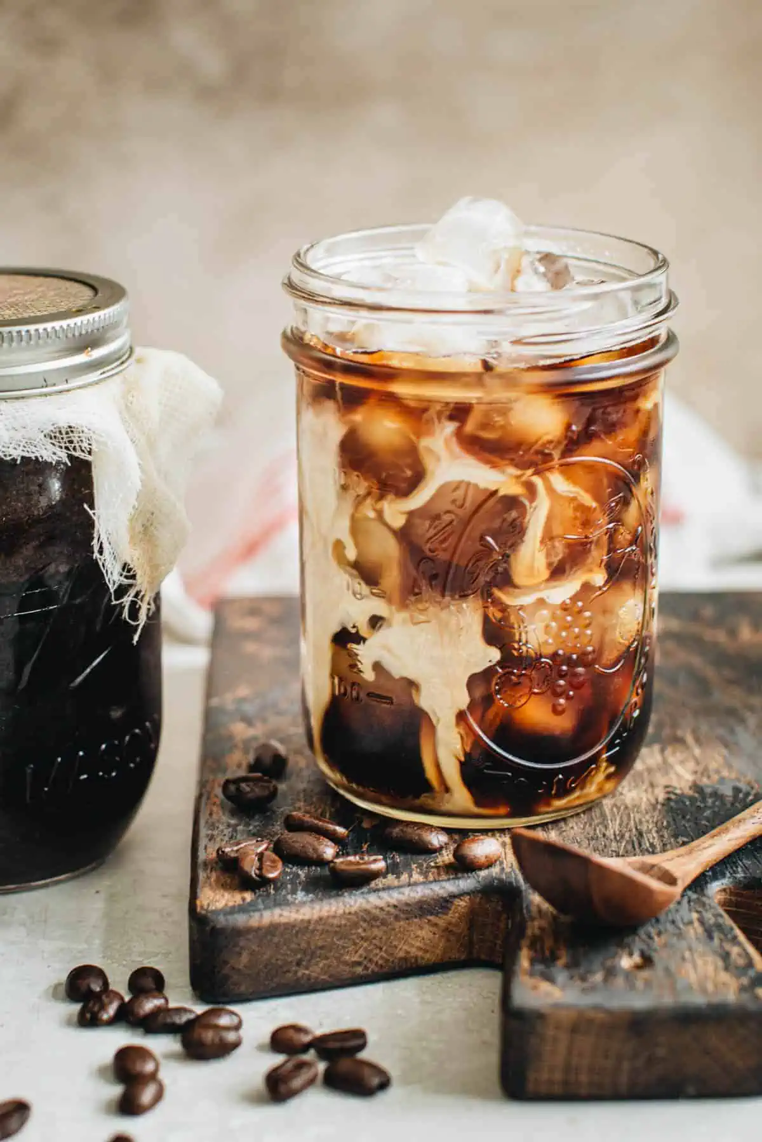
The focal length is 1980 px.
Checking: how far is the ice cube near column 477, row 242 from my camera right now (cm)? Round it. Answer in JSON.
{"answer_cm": 44}
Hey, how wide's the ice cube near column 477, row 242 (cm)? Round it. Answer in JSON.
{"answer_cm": 2}
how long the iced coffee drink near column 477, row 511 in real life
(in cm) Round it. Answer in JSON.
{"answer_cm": 14}
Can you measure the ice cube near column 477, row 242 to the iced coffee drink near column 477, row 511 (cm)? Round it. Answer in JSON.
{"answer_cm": 6}
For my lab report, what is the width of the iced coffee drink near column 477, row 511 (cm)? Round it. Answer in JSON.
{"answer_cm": 8}
